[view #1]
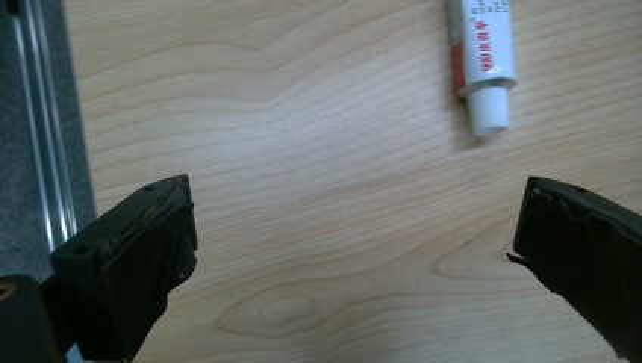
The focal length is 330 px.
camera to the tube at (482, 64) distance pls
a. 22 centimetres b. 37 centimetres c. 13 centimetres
c

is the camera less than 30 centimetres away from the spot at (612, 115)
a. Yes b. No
a

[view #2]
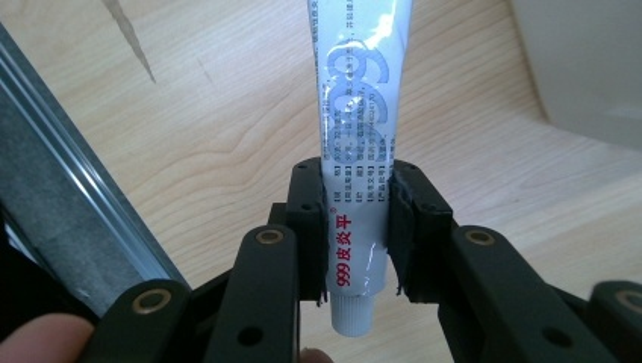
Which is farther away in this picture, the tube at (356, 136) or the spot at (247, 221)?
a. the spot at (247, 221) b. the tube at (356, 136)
a

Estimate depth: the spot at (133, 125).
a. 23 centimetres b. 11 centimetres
a

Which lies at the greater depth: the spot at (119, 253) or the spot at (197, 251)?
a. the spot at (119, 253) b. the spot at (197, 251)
a

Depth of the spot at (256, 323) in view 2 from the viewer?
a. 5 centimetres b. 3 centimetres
a

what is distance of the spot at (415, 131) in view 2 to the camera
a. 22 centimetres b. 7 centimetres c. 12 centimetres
a

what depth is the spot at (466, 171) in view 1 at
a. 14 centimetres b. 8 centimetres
a

